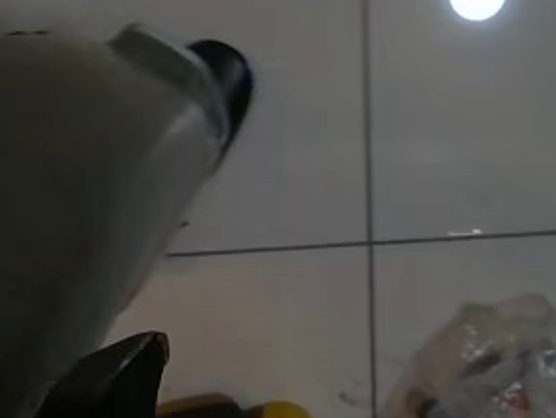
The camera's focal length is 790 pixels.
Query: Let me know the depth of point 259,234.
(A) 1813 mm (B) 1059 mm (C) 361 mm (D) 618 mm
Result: (D)
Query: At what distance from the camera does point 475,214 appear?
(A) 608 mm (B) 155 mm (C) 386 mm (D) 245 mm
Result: (A)
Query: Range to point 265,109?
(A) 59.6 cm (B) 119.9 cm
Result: (A)
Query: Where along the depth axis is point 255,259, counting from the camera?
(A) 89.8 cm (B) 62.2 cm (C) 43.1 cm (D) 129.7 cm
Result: (B)
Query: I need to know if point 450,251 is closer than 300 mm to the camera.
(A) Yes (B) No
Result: (B)
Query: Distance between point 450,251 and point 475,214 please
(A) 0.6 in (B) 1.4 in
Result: (B)
